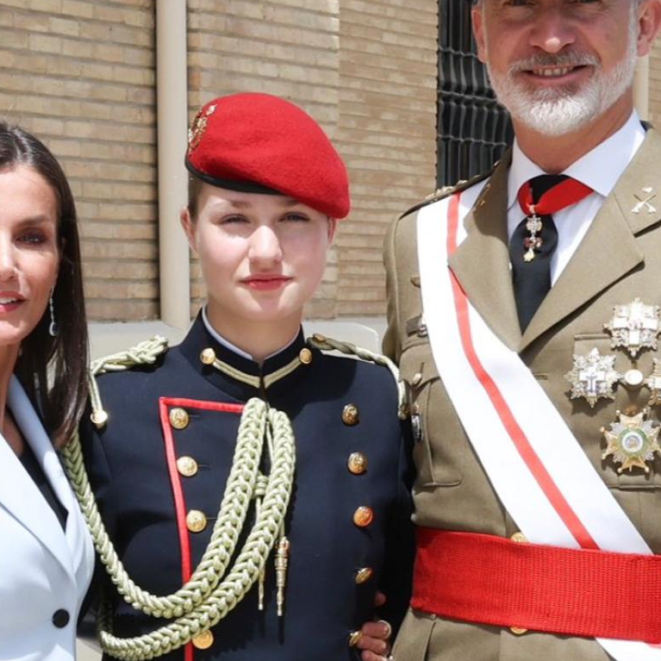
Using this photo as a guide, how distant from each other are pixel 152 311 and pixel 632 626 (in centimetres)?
451

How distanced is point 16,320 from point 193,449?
0.37m

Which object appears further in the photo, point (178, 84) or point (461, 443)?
point (178, 84)

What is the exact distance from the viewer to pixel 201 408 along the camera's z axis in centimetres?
272

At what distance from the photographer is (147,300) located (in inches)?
270

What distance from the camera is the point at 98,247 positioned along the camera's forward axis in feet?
21.8

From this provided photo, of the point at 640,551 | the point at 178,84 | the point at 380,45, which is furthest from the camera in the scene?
the point at 380,45

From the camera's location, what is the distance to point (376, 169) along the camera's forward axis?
366 inches

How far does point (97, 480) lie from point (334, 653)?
44 cm

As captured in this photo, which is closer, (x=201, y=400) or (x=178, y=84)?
(x=201, y=400)

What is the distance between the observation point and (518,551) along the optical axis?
2.61m

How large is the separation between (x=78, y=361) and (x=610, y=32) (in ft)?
3.12

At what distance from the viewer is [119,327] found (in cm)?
652

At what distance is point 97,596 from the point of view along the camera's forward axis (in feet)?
8.71

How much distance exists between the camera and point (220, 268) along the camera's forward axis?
260cm

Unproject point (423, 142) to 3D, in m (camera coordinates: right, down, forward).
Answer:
(0.50, -1.01, 9.65)

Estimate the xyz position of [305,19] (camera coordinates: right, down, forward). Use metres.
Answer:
(-0.10, -1.28, 7.36)

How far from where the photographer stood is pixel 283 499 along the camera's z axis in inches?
104

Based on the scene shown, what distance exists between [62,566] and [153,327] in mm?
4329

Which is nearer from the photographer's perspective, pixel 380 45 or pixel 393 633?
pixel 393 633

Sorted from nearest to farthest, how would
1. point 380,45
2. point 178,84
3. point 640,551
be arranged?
1. point 640,551
2. point 178,84
3. point 380,45

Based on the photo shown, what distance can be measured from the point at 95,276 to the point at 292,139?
13.4 ft

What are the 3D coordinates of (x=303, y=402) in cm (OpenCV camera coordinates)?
(-4, 11, 276)
